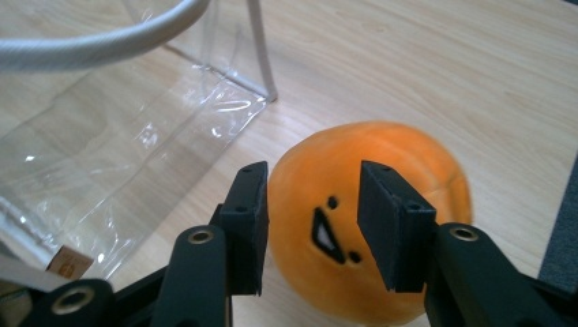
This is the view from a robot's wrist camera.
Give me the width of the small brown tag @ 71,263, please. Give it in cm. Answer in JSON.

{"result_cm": 2.3}

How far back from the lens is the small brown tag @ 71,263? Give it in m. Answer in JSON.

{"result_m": 0.207}

